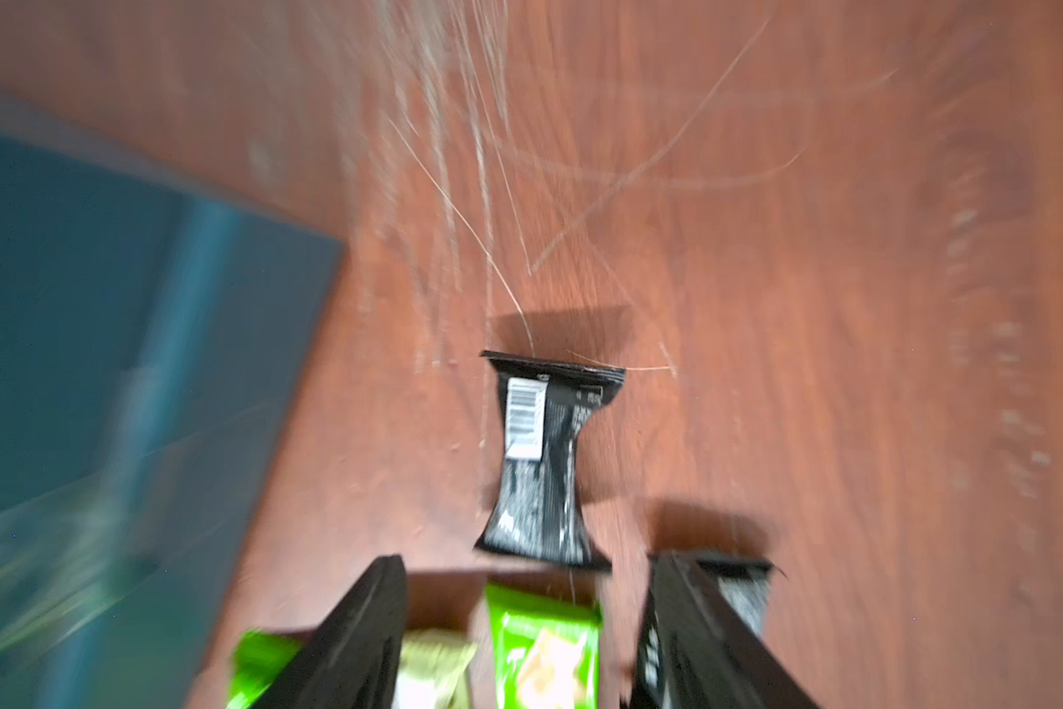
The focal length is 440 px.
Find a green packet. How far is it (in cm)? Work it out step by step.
Pixel: (543, 631)
Edge pixels: (494, 656), (598, 656)
Size in pixels = 598 - 494 = 104 px
Actual size ~ 4.1 cm
Distance from the camera = focal length * actual size / size in pixels = 440 * 4.1 / 104 = 17.3 cm
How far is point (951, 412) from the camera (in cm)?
18.0
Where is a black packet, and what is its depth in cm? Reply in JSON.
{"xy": [552, 394], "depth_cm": 16.2}
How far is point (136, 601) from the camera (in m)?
0.135
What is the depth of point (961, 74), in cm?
17.5
